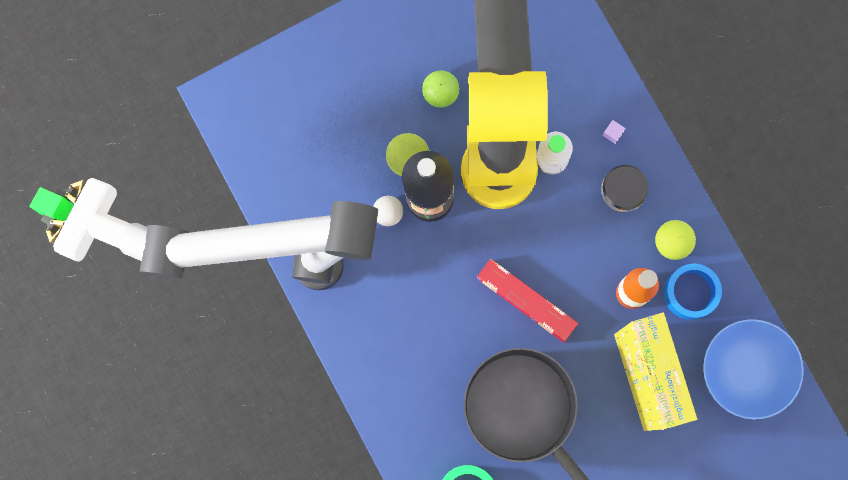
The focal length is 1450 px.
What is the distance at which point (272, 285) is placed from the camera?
11.447 ft

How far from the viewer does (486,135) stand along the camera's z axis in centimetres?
221.7

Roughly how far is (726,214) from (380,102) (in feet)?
3.66

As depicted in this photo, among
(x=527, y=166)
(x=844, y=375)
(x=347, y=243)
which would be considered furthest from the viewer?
(x=844, y=375)

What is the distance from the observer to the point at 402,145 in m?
2.66

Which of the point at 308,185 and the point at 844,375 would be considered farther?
the point at 844,375

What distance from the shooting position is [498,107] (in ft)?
7.19

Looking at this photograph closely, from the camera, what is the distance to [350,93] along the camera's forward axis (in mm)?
2751

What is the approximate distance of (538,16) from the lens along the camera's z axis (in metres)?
2.76

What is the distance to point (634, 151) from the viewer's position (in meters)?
2.72

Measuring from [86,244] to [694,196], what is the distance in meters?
1.11

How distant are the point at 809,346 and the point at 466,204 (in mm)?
1149

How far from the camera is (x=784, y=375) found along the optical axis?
8.650 ft

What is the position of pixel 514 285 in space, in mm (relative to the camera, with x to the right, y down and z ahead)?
(166, 83, 2657)

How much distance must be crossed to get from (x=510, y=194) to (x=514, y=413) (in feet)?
1.32

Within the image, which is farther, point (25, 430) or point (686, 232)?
point (25, 430)

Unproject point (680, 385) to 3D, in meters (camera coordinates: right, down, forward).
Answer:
(0.422, 0.239, 2.383)

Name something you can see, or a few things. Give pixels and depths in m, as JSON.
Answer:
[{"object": "bottle", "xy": [554, 153], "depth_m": 2.604}, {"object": "can", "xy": [624, 188], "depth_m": 2.678}]
